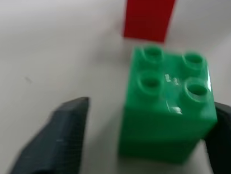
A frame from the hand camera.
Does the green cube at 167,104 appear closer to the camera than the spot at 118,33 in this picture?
yes
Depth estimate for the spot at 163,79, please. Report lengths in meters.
0.080 m
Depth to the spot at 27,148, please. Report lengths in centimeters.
6.8 cm
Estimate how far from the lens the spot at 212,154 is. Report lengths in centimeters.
8.6 cm
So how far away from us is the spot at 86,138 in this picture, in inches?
4.3 in
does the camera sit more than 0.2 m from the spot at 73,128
no
